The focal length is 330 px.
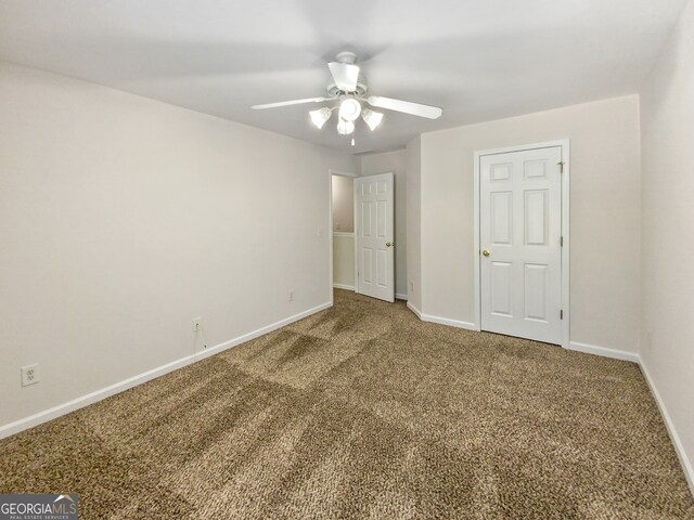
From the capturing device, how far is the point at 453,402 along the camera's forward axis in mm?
2277

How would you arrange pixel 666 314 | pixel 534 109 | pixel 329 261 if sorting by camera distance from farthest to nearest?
pixel 329 261 > pixel 534 109 > pixel 666 314

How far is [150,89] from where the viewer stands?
7.95 feet

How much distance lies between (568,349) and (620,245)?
42.0 inches

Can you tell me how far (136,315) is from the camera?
259cm

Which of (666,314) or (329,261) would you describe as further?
(329,261)

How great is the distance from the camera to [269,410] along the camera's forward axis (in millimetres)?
2209

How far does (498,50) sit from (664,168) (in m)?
1.27

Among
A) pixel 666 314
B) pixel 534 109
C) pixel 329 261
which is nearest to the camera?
pixel 666 314

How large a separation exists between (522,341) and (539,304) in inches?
16.4

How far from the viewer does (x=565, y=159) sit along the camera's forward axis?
120 inches

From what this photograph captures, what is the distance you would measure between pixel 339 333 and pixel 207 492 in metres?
2.23

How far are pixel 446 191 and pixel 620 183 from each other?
1.55 meters

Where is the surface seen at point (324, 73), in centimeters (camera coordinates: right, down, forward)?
(-15, -126, 219)

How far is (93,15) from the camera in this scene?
5.12ft

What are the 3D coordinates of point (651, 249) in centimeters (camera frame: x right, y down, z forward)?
(223, -8, 239)

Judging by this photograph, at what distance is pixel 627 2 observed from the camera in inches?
60.5

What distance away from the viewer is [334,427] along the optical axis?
6.61ft

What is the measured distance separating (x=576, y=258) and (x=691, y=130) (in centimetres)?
171

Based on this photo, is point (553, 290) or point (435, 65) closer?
point (435, 65)

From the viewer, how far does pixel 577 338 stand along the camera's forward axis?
10.2ft

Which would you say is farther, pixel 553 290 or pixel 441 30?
pixel 553 290

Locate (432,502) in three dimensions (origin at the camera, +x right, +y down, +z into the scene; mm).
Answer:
(383, 1091, 1466)
